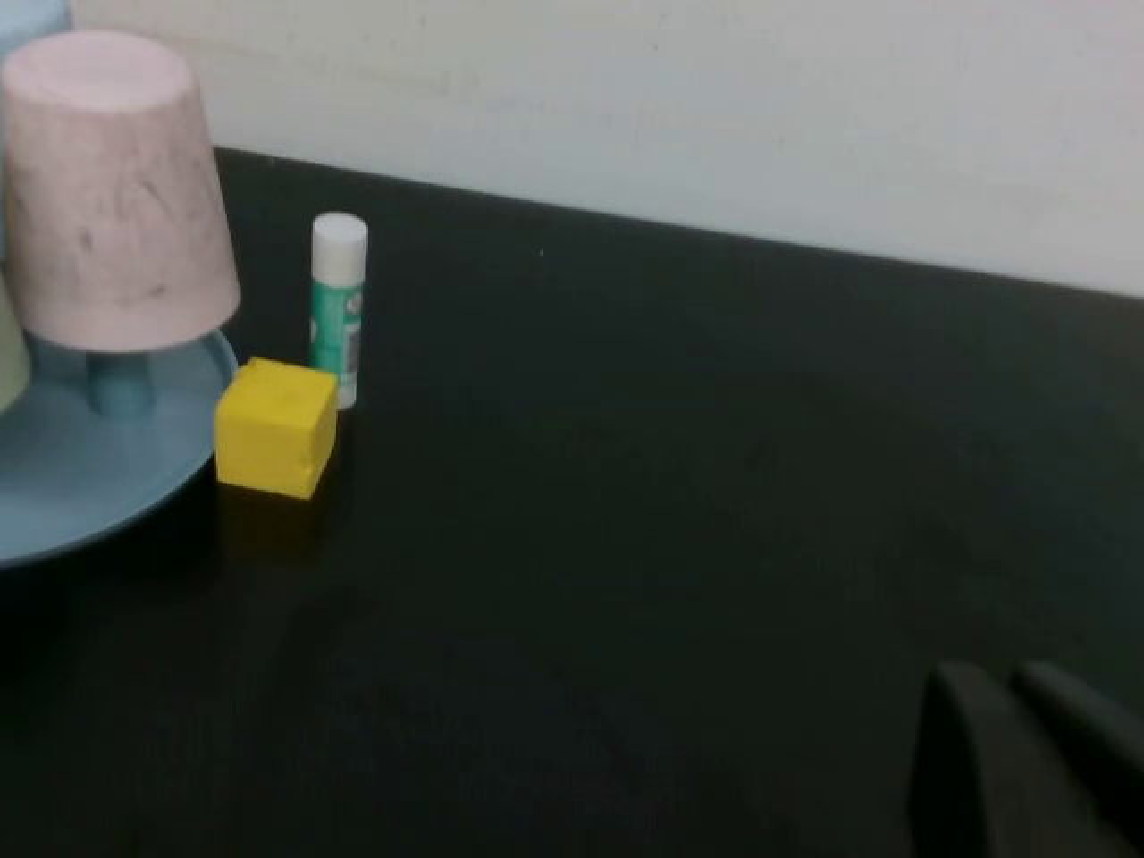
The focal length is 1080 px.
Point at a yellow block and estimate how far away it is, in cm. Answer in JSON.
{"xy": [276, 419], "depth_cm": 35.7}
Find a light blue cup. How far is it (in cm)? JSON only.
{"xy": [25, 31], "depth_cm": 32.6}
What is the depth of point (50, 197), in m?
0.30
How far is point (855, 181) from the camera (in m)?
0.57
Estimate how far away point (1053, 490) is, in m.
0.46
